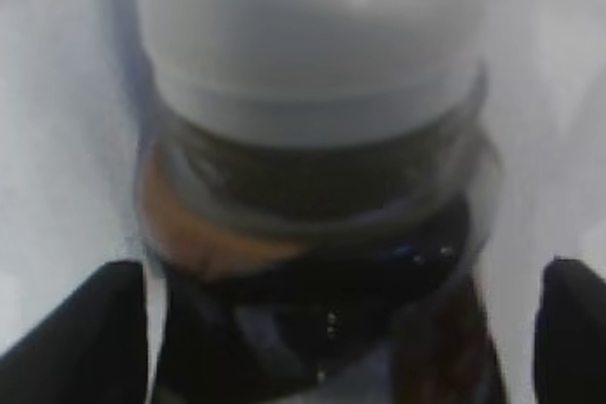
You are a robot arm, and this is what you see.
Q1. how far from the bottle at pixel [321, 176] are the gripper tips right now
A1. About 5.2 cm.

